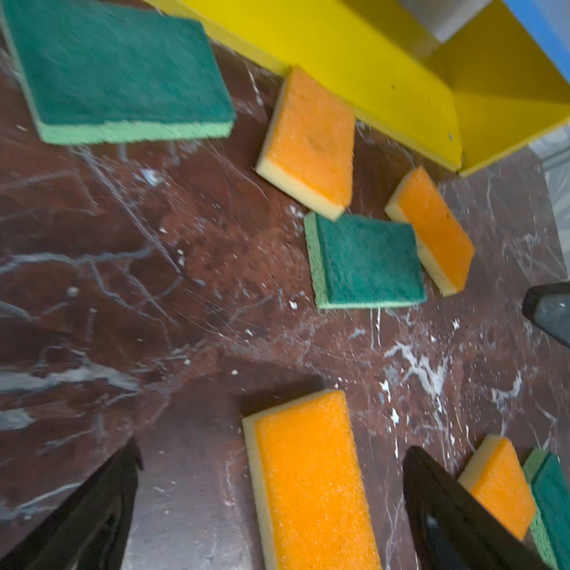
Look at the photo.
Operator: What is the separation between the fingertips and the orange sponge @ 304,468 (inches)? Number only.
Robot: 4.3
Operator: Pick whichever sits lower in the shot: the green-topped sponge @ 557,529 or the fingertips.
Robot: the green-topped sponge @ 557,529
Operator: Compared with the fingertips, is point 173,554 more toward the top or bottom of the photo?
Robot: bottom
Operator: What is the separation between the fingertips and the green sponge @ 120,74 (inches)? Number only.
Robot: 8.2
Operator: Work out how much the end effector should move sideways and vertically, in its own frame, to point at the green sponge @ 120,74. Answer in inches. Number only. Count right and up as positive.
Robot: (-3.3, 4.2)
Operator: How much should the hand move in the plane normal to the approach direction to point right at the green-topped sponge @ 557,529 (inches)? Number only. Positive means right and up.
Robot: (11.8, -10.6)
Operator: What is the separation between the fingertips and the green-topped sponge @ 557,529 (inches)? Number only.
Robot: 16.6
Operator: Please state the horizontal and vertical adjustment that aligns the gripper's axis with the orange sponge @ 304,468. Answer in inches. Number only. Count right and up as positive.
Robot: (0.9, -3.5)
